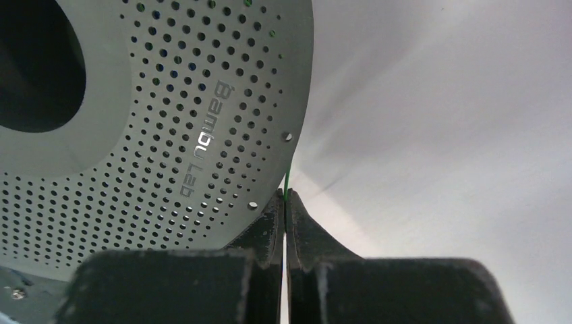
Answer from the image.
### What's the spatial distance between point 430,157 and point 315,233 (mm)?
Approximately 104 millimeters.

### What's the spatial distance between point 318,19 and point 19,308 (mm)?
Approximately 324 millimeters.

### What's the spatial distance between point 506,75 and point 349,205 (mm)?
Approximately 105 millimeters.

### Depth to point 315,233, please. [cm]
Approximately 9.0 centimeters.

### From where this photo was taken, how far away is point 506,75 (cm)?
Approximately 14.0 centimeters.

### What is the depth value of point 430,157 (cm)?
Approximately 16.2 centimeters.

